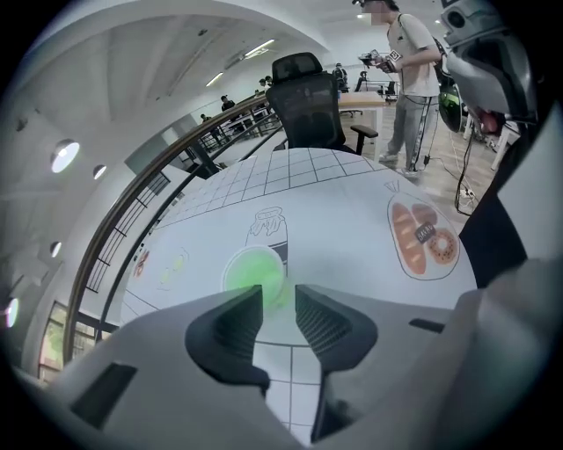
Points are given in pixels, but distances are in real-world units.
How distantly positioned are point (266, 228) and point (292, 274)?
0.357 feet

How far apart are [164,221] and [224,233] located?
1.489ft

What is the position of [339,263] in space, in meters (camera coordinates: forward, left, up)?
(0.176, -0.086, -0.058)

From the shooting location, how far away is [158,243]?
0.402 metres

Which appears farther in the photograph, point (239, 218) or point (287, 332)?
point (239, 218)

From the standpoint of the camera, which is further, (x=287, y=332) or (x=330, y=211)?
(x=330, y=211)

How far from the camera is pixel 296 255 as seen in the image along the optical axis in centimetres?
20.6

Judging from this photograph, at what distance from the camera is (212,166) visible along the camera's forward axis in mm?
845

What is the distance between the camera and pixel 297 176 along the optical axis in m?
0.327

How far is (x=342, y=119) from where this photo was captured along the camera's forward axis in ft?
8.364

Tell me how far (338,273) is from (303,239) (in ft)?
0.255

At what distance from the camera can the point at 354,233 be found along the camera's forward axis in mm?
192

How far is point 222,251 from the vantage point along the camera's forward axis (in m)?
0.265

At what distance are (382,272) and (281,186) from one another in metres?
0.275

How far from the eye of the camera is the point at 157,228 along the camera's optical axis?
0.490 meters

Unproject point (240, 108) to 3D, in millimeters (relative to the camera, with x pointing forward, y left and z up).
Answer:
(870, 325, 959)

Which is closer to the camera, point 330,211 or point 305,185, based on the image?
point 330,211
